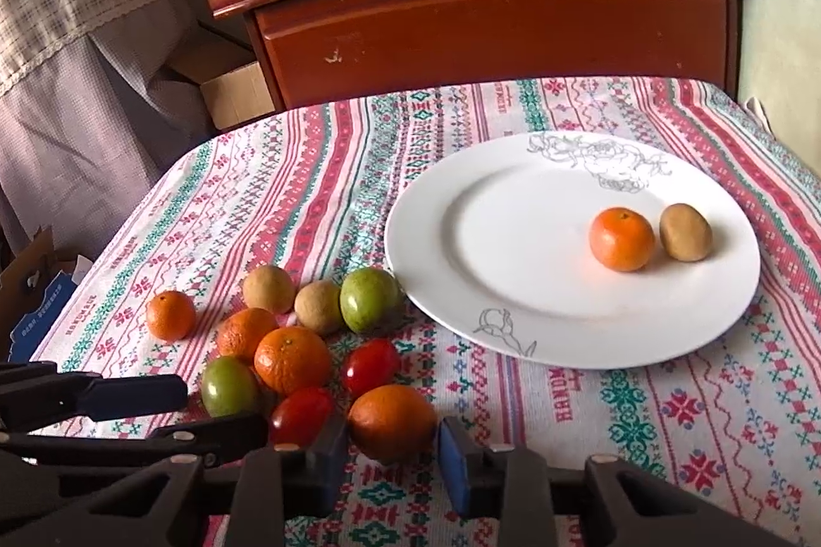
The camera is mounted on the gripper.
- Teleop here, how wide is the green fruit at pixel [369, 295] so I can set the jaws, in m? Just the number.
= 0.028
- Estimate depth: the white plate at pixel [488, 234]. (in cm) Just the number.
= 25.3
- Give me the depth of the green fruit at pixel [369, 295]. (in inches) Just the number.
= 8.3
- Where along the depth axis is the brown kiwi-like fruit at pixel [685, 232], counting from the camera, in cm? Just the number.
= 19.3
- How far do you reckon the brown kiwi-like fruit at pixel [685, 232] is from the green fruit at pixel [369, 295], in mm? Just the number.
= 156
